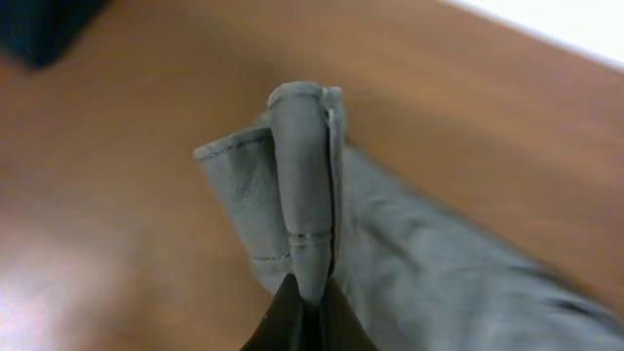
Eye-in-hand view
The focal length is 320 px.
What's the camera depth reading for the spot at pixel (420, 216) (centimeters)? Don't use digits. thirty-one centimetres
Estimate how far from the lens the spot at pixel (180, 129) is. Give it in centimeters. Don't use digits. thirty-three centimetres
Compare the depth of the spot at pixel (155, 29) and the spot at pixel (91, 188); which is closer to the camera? the spot at pixel (91, 188)
